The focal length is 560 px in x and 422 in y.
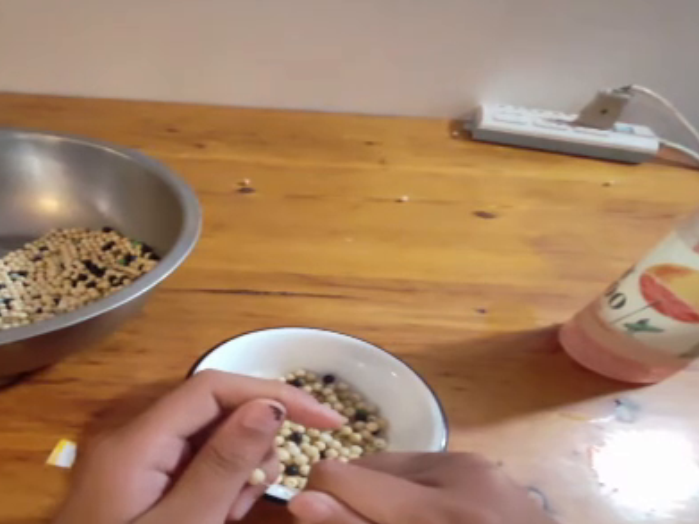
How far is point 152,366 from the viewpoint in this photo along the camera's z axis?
0.922ft

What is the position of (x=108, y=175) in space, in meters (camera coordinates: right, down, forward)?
(-0.141, -0.069, 0.317)

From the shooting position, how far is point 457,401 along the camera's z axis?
0.316 meters

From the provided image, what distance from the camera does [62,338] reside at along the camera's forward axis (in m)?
0.282

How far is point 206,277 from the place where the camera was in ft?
1.175

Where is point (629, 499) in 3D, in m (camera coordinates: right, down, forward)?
(0.127, 0.148, 0.287)

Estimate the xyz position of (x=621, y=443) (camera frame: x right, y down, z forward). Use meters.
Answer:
(0.134, 0.125, 0.317)

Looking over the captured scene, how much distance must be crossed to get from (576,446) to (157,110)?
547 mm

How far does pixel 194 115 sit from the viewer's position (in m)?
0.607

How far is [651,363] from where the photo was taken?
351 mm

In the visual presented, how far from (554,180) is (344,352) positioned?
394mm

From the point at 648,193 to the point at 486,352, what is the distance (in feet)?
1.118

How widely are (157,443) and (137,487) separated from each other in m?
0.016

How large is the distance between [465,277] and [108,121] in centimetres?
40.0

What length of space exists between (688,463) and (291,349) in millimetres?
213

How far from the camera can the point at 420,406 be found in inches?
10.31

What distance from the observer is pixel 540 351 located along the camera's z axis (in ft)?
1.212

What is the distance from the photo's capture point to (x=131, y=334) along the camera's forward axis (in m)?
0.297
